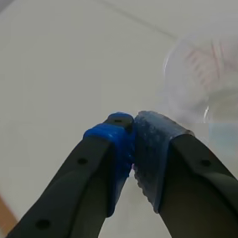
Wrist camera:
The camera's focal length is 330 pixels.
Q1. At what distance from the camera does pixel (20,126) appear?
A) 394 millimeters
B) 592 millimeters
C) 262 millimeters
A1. A

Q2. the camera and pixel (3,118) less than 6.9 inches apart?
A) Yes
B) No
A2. B

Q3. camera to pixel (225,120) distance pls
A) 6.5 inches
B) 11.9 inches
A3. B

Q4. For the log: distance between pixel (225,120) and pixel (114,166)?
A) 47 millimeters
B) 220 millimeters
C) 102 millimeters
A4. B

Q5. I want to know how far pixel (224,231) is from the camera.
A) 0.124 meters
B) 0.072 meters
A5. B

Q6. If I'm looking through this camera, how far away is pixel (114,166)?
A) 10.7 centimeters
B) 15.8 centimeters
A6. A

